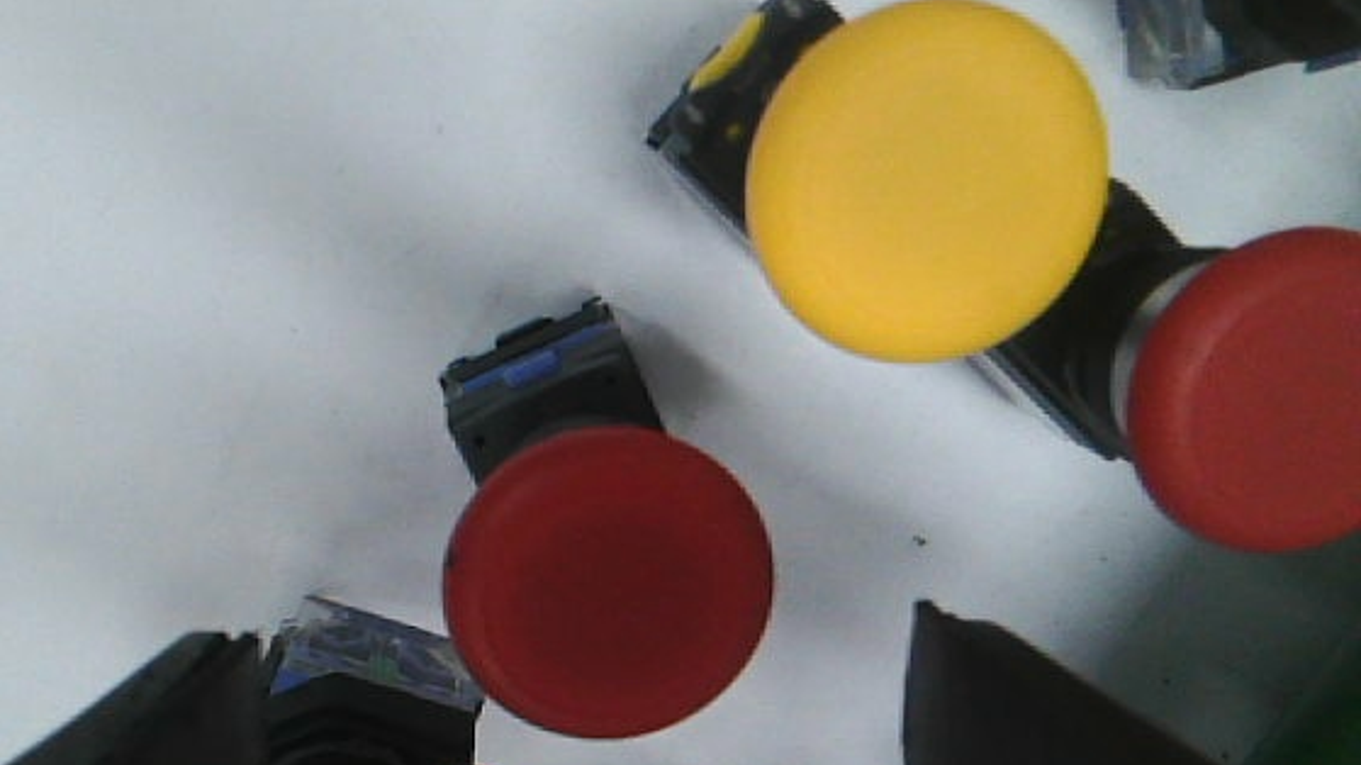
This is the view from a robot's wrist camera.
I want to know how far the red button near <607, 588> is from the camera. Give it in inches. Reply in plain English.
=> 5.4 inches.
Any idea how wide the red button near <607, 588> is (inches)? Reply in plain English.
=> About 1.5 inches, judging by the image.
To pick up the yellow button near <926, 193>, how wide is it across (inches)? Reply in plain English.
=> Maybe 1.5 inches.
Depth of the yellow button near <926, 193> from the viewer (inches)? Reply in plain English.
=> That's 5.0 inches.
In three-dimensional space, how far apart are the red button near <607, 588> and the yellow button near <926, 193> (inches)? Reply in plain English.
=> The distance is about 2.2 inches.
